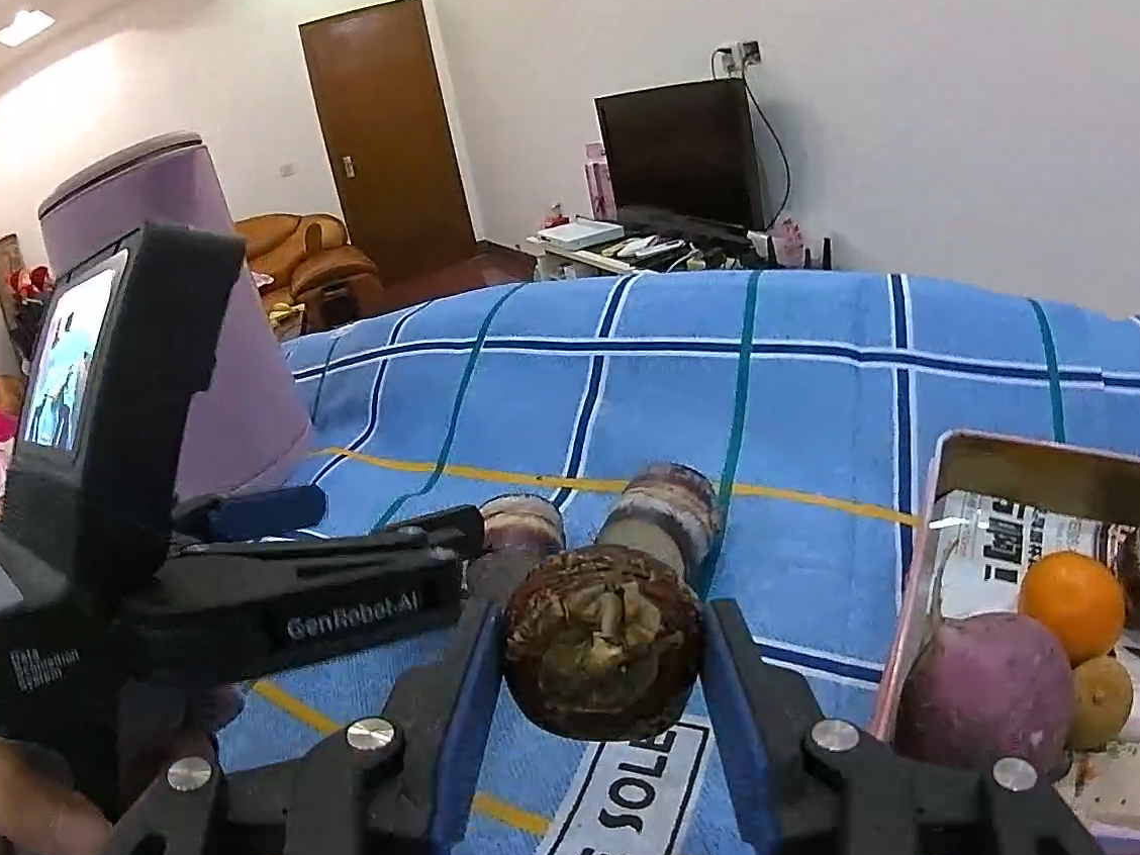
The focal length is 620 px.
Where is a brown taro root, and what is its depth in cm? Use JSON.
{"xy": [602, 646], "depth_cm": 10.4}
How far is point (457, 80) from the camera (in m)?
3.613
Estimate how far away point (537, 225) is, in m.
3.384
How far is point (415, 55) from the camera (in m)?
3.579
